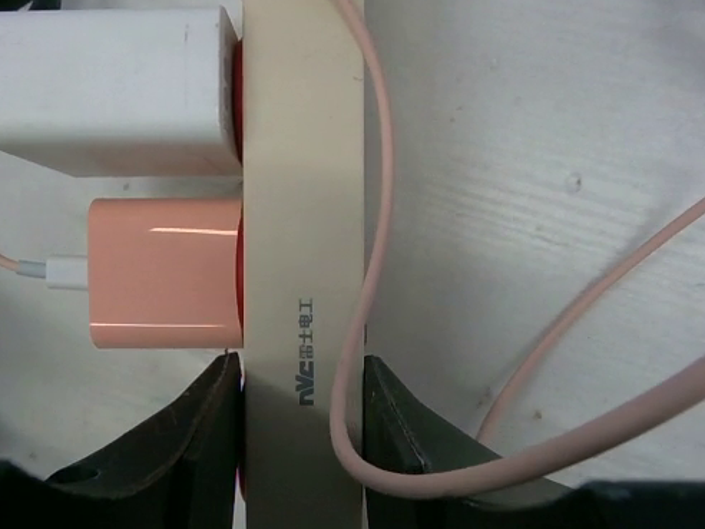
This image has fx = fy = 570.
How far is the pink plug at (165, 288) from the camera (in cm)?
15.0
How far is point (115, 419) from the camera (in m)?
0.20
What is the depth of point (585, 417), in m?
0.16
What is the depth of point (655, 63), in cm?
14.8
